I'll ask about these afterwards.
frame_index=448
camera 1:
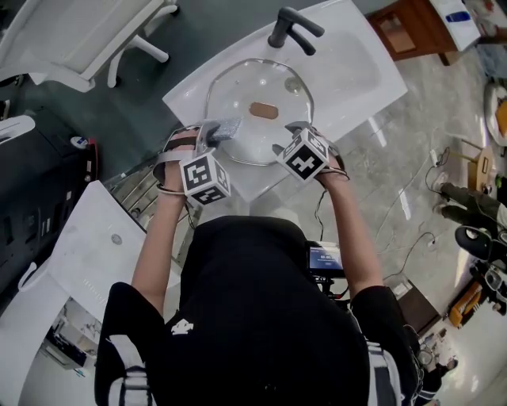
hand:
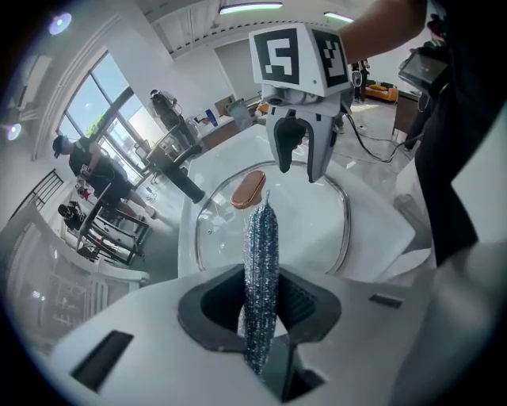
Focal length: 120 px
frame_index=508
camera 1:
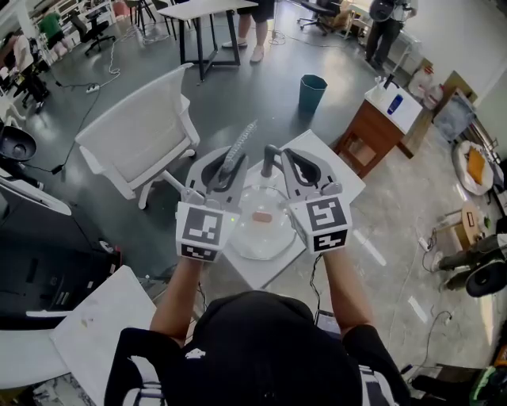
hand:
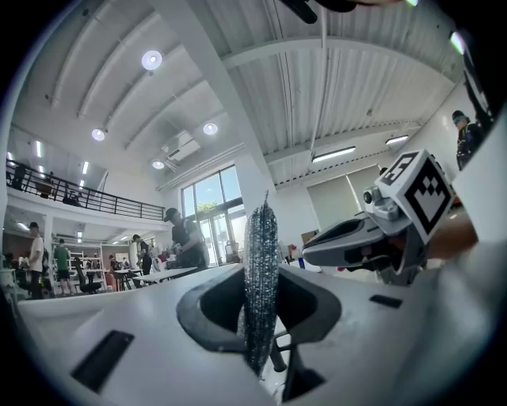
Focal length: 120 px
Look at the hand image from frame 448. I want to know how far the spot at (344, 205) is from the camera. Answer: 16.7 centimeters
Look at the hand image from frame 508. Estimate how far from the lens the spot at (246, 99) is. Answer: 126.7 centimeters
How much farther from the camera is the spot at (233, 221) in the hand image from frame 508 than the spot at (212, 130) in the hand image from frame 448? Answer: 335.3 centimeters
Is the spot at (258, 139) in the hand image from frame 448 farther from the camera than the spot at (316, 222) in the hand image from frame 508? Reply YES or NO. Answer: NO
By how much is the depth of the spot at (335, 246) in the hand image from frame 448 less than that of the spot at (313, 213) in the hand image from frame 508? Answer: 350.0 centimeters
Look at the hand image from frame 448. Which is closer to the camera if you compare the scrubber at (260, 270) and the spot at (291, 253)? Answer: the scrubber at (260, 270)
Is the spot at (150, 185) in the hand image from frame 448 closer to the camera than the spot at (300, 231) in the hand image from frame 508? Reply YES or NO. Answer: YES
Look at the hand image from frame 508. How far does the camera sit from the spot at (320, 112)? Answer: 160.4 centimeters
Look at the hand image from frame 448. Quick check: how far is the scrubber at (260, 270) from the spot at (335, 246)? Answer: 12.8 centimeters
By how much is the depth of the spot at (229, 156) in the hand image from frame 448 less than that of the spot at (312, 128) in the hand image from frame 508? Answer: 150.6 centimeters
